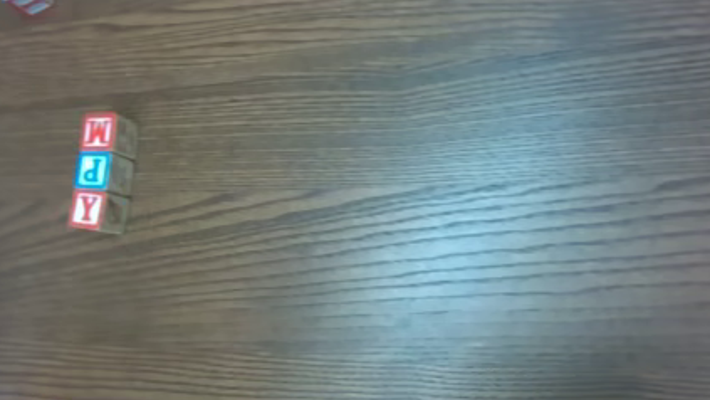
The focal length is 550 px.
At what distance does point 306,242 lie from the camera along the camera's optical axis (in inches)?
15.52

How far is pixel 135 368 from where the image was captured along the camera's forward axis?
16.15 inches

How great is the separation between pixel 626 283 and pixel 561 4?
0.190m

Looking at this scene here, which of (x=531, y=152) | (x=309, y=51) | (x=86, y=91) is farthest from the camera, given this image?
(x=86, y=91)

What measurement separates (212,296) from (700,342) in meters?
0.323

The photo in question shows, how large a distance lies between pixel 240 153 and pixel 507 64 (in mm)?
204

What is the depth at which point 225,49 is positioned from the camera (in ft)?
1.451

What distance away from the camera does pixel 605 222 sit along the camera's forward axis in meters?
0.346

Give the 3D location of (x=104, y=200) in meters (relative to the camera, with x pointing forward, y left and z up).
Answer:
(0.412, 0.193, -0.001)

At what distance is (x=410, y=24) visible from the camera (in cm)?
40.6

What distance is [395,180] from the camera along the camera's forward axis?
1.267 ft

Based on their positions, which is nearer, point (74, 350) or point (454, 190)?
point (454, 190)

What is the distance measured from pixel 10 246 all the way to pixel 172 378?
0.651ft

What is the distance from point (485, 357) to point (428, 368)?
0.124 ft

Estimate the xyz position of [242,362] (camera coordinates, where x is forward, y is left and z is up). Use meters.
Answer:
(0.389, 0.083, -0.119)

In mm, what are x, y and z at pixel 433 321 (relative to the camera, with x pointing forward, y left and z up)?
(361, -52, -81)

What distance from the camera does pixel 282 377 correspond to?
1.246 ft

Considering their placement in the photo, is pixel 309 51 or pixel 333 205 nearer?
pixel 333 205

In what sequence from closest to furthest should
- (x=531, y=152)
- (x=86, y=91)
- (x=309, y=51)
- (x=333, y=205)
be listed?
(x=531, y=152) → (x=333, y=205) → (x=309, y=51) → (x=86, y=91)

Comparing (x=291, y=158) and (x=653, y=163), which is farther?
(x=291, y=158)

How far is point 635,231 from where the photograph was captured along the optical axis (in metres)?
0.341

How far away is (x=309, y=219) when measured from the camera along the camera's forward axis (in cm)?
39.7

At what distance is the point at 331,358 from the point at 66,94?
330mm
